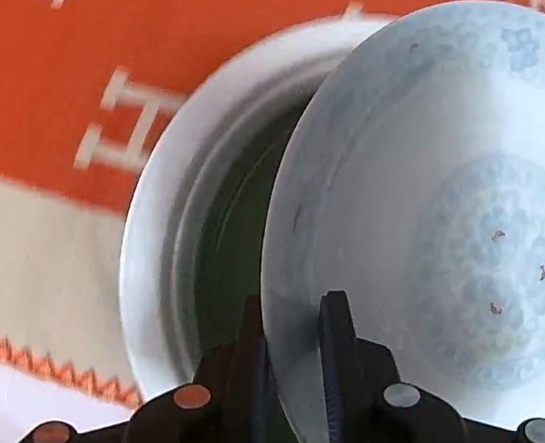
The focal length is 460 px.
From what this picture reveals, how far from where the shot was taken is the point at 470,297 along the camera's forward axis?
0.14 meters

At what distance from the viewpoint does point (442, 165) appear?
0.14 metres

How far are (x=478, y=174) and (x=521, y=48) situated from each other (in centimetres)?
4.9

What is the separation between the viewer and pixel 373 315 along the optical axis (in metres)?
0.13

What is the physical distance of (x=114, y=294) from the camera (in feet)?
0.57

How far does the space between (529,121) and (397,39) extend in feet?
0.22

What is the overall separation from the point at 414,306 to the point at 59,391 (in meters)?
0.14

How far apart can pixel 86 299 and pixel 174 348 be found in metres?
0.04

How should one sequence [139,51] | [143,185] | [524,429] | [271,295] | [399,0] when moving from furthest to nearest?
1. [399,0]
2. [139,51]
3. [143,185]
4. [271,295]
5. [524,429]

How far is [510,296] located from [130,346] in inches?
5.29

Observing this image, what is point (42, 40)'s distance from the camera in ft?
0.58

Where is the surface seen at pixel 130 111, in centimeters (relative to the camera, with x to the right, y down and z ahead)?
(-6.0, -4.5, 18.1)

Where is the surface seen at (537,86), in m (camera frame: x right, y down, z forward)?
(0.099, -0.049, 0.145)

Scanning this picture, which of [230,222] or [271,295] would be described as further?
[230,222]

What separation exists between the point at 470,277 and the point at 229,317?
3.54 inches

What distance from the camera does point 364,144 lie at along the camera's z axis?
0.431 ft

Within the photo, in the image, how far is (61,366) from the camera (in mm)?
167

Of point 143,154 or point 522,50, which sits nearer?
point 522,50

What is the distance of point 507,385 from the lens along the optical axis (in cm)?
14.0

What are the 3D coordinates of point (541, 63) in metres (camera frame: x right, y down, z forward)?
(0.098, -0.057, 0.140)

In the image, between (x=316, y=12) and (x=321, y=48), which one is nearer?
(x=321, y=48)

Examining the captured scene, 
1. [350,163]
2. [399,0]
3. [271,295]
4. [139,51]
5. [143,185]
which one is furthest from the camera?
[399,0]

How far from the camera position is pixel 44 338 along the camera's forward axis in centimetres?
16.7
